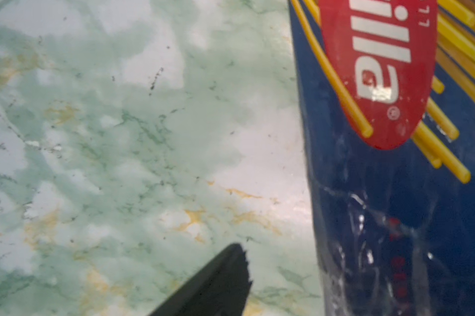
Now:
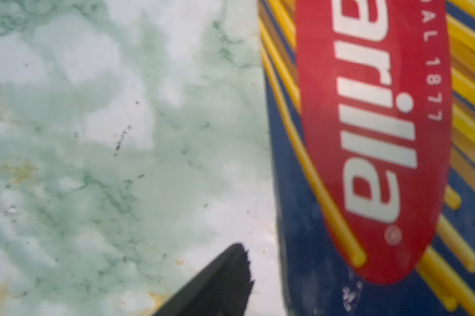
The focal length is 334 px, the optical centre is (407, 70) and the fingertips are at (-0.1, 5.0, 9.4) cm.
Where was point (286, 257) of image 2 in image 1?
[310, 141]
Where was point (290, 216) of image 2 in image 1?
[313, 108]
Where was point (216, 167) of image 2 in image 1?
[240, 100]
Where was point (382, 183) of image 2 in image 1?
[385, 74]
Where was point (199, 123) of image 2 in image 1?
[224, 62]
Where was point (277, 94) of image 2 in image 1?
[299, 14]
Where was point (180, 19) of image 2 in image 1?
out of view
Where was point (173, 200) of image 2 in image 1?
[203, 130]
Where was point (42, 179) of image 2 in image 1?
[84, 119]
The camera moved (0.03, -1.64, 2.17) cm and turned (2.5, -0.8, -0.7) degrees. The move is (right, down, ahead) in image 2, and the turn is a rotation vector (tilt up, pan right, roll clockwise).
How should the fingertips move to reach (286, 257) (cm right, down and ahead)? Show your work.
Match in image 1: (310, 141)
Lens distortion: small
Corrected for the turn = (310, 141) rotated by (-2.5, 0.8, 0.7) degrees = (313, 155)
Parallax in y = 155 - 257 = -102 px
Pixels from centre = 155 - 70 = 85 px
Depth = (focal length × move down - pixels from centre × move ahead) / parallax = (334 × (-1.64) - 85 × 2.17) / (-102) = (-547.76 - 184.45) / (-102) = -732.21 / (-102) = 7.2 cm
Right of the camera ≈ -2.6 cm
Down from the camera ≈ 3.8 cm
From the fingertips = (right, down, depth) - fingertips = (-2.6, 3.8, 7.2) - (-0.1, 5.0, 9.4) = (-2.5, -1.2, -2.2) cm
Is that point where the fingertips would close? no
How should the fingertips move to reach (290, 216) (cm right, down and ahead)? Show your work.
Match in image 1: (313, 108)
Lens distortion: small
Corrected for the turn = (313, 108) rotated by (-2.5, 0.8, 0.7) degrees = (317, 122)
Parallax in y = 122 - 216 = -94 px
Pixels from centre = 122 - 70 = 52 px
Depth = (focal length × move down - pixels from centre × move ahead) / parallax = (334 × (-1.64) - 52 × 2.17) / (-94) = (-547.76 - 112.84) / (-94) = -660.6 / (-94) = 7.0 cm
Right of the camera ≈ -2.5 cm
Down from the camera ≈ 2.9 cm
From the fingertips = (right, down, depth) - fingertips = (-2.5, 2.9, 7.0) - (-0.1, 5.0, 9.4) = (-2.4, -2.1, -2.4) cm
Is that point where the fingertips would close? no
